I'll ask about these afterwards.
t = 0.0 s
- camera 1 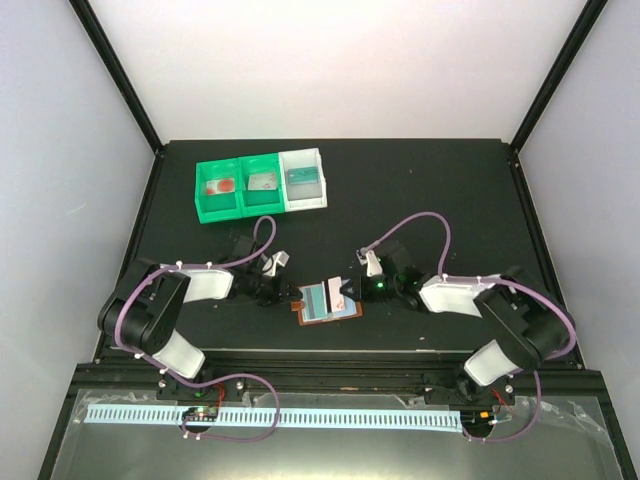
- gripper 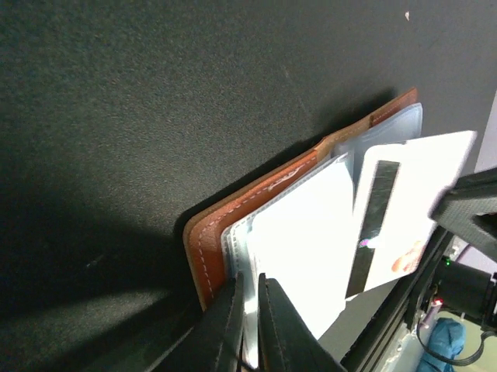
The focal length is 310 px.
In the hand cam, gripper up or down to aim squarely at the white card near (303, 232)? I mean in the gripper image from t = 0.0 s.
Up, toward the white card near (303, 232).

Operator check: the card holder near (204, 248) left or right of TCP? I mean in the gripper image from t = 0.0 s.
Left, that's it.

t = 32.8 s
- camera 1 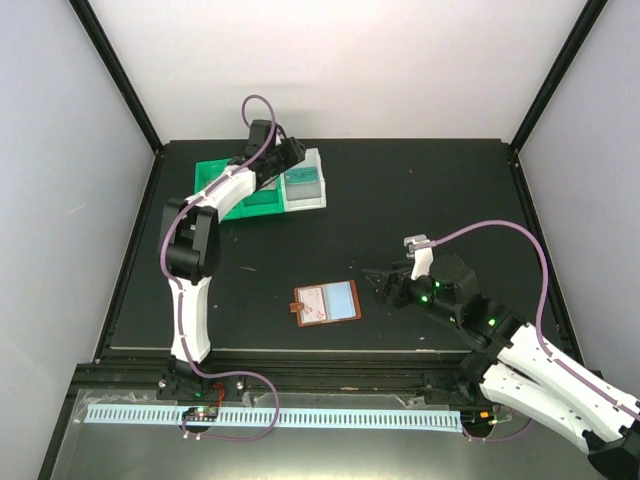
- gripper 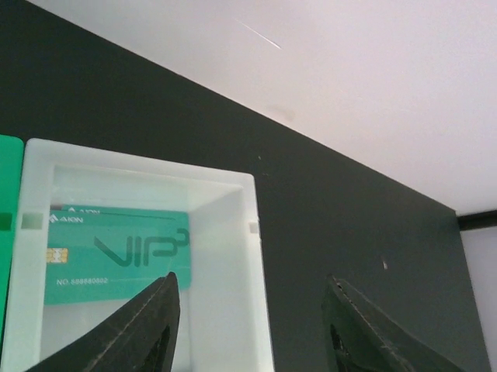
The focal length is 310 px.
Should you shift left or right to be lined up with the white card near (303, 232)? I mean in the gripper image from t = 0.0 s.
Right, judging by the image.

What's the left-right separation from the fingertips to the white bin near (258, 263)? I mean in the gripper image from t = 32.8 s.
Estimate: 4 mm to the right.

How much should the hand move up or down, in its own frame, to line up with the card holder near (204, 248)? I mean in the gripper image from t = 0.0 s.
Around 21 mm up, I think.

